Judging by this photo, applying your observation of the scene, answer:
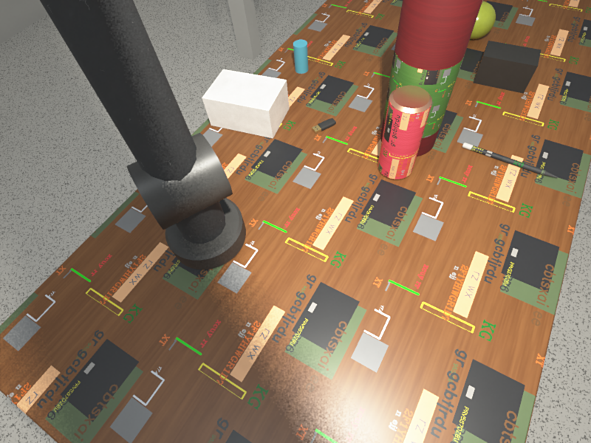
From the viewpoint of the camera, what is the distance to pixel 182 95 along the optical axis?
2.06m

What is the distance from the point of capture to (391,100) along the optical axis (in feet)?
1.54

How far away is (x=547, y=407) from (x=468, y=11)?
1.20 meters

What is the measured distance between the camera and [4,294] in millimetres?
1449

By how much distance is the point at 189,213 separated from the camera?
0.42m

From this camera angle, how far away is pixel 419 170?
0.57m

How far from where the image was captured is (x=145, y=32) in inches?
12.06

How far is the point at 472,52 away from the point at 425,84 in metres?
0.35

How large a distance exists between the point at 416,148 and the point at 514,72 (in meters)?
0.28

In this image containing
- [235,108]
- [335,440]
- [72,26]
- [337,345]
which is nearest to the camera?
[72,26]

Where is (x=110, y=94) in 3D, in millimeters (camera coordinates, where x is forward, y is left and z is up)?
(312, 155, 107)

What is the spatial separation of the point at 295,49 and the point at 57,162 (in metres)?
1.64

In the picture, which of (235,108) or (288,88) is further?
(288,88)

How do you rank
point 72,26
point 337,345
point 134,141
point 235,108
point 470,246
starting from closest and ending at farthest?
point 72,26, point 134,141, point 337,345, point 470,246, point 235,108

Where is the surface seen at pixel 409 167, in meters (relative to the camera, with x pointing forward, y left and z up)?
(0.547, -0.168, 0.079)

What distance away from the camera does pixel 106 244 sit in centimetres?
53.7

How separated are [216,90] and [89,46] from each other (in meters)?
0.35

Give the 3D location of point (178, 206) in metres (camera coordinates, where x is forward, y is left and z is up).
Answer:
(0.397, 0.125, 0.016)

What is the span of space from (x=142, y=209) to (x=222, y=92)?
0.23m

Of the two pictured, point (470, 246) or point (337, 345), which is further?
point (470, 246)

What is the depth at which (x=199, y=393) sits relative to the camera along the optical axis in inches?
16.44

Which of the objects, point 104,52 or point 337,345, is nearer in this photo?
point 104,52

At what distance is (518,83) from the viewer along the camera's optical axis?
645 millimetres
